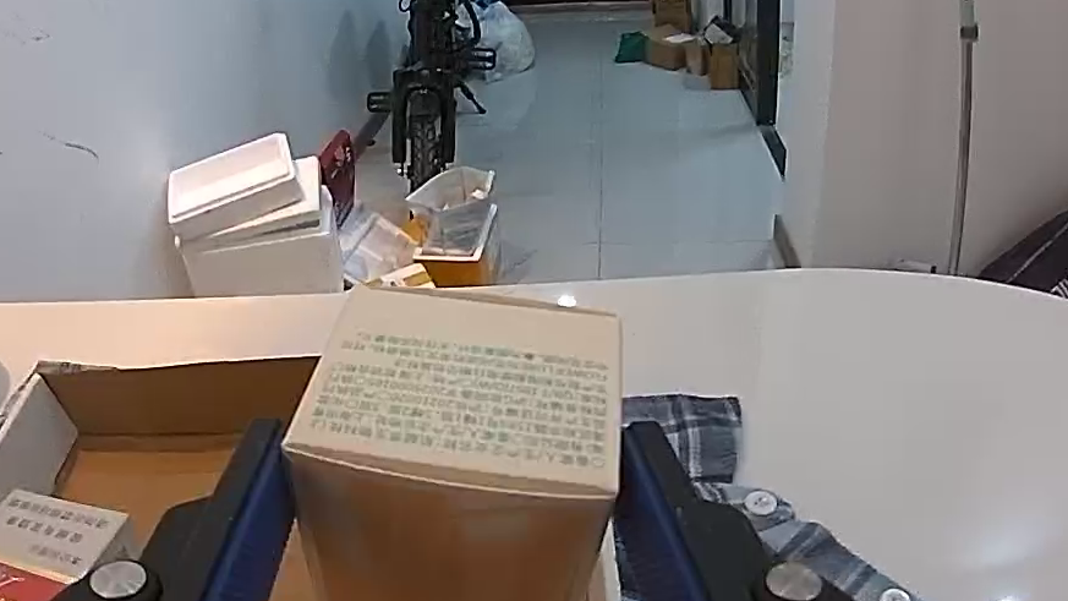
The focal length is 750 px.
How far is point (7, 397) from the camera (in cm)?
37.3
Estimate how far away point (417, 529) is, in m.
0.106
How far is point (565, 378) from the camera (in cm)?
11.5
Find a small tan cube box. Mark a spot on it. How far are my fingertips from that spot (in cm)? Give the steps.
Where the fingertips would meet: at (451, 450), depth: about 12.9 cm
Small tan cube box: at (452, 438), depth: about 10.5 cm
Forward = object depth - fingertip depth = 10.5 - 12.9 = -2.4 cm
Right of the fingertips: about 0.0 cm
Down from the fingertips: about -0.8 cm
Straight-line distance = sqrt(forward^2 + right^2 + down^2) = sqrt((-2.4)^2 + 0.0^2 + (-0.8)^2) = 2.5 cm
